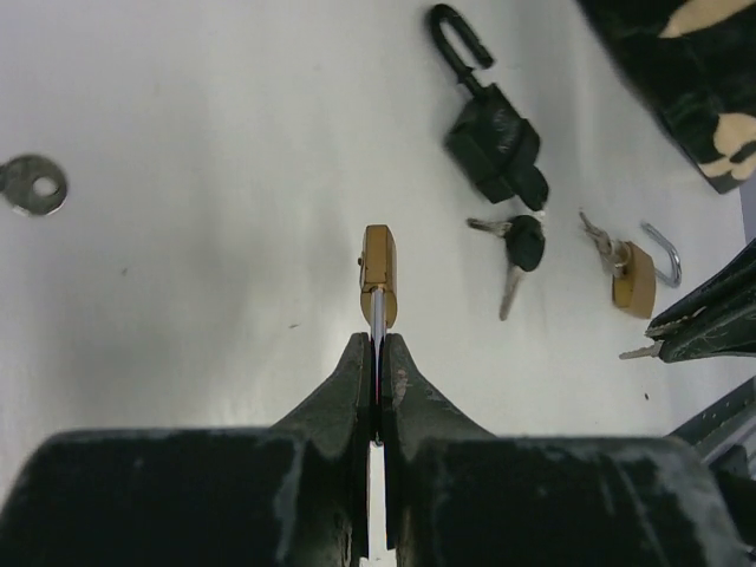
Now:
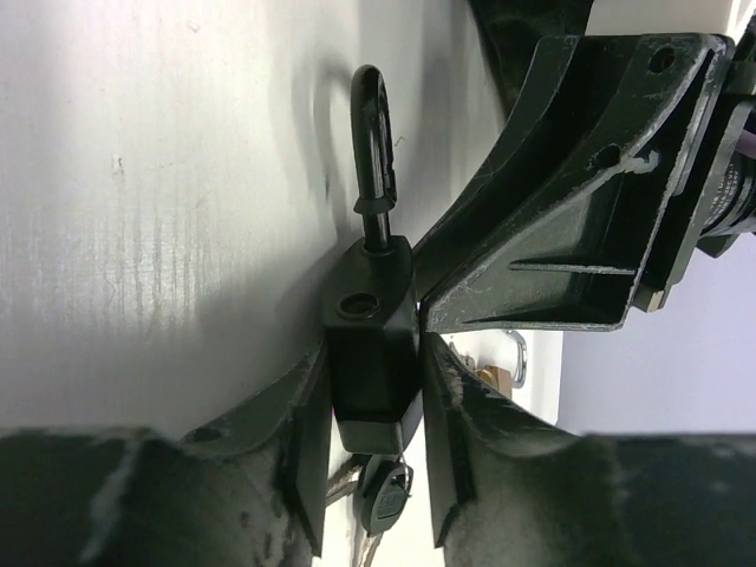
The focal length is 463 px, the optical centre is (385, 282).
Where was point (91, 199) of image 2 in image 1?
[379, 69]
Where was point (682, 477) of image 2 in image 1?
on the gripper
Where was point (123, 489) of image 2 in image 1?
on the gripper
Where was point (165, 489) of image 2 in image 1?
on the gripper
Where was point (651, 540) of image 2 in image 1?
on the gripper
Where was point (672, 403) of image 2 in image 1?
out of view
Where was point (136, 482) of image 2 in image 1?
on the gripper
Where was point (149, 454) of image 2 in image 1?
on the gripper
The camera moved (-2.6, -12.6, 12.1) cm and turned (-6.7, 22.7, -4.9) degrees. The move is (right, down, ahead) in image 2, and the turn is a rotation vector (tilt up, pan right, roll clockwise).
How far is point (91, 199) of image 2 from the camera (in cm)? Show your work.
Same point in image 1: (379, 69)
Lens distortion: small
With the camera's turn undone = (379, 69) rotated by (6.7, -22.7, 4.9) degrees = (202, -31)
Shift in y = -31 - 199 = -230 px
Pixels from centre = -31 - 282 = -313 px
Depth = (focal length * move down - pixels from centre * move ahead) / shift = (463 * (-12.6) - (-313) * 12.1) / (-230) = (-5833.8 - (-3787.3)) / (-230) = -2046.5 / (-230) = 8.9 cm
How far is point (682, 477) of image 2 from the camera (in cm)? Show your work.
Same point in image 1: it moves with the camera, so can't triangulate
Depth ~ 3.2 cm
